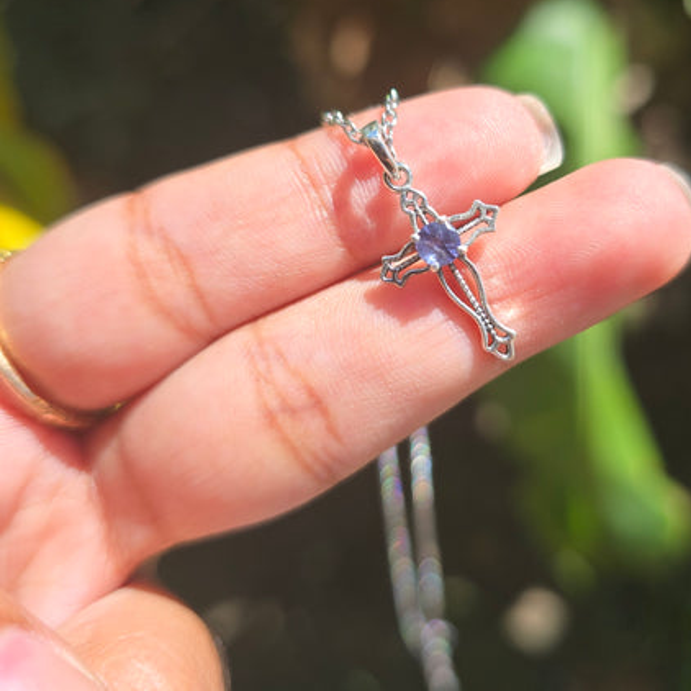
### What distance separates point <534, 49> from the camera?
188 millimeters

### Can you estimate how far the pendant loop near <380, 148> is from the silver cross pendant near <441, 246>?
12 millimeters

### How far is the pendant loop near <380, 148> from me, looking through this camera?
148 millimeters

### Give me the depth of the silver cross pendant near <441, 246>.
146 millimeters

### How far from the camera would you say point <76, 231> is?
157 millimeters

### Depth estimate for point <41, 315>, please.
152 millimeters

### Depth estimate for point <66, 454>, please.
155 millimeters

